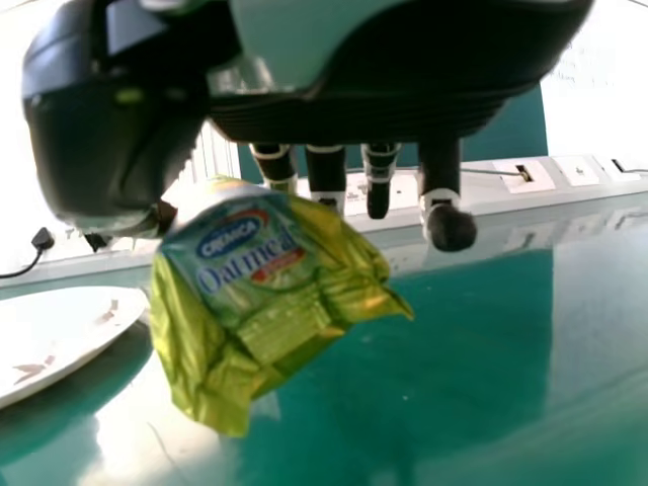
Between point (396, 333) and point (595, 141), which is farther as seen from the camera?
point (595, 141)

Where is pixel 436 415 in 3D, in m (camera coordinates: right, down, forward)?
(0.032, 0.061, 0.126)

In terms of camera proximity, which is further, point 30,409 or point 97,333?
point 97,333

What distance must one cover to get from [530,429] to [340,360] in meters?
0.09

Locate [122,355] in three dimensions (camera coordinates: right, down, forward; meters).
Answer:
(-0.130, 0.066, 0.195)

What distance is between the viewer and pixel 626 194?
0.69m

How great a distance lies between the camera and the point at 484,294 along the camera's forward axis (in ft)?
0.80

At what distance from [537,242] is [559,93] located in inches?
23.07

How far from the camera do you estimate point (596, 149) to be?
78.9 cm

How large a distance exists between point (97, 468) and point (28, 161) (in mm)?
724

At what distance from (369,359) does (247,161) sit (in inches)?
21.65

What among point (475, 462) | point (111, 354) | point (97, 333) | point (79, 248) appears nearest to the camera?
point (475, 462)

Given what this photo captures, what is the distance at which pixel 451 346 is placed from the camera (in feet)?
0.58

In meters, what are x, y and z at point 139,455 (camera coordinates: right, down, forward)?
(-0.073, 0.075, 0.112)

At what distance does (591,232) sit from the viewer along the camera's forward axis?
0.39 meters

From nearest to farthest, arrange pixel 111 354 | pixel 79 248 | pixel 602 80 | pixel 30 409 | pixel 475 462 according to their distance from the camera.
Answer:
pixel 475 462 → pixel 30 409 → pixel 111 354 → pixel 79 248 → pixel 602 80

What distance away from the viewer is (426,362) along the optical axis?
0.539 ft

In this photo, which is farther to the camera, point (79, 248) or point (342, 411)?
point (79, 248)

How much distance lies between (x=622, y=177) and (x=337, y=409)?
0.87 metres

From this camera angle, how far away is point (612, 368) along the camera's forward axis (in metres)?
0.13

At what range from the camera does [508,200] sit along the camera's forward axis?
643 mm

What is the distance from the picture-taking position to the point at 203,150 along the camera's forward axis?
636mm

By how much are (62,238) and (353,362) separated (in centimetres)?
60.1
